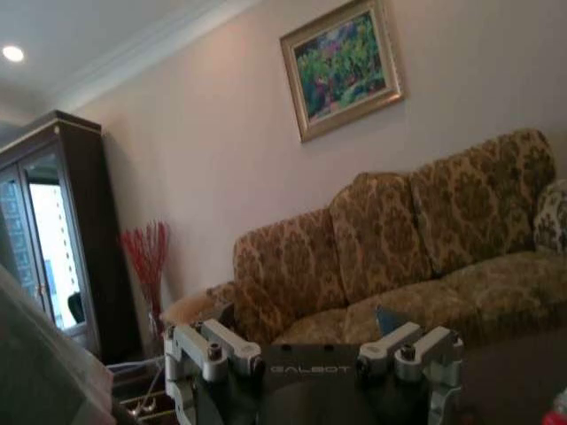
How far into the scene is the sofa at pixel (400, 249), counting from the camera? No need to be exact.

6 ft

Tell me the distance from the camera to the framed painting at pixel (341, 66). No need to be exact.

7 ft

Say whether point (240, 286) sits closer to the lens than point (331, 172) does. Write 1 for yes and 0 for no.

1

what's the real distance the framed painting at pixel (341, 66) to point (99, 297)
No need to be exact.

8 ft

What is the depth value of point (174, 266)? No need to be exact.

8 ft

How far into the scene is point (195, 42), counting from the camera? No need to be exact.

8 ft

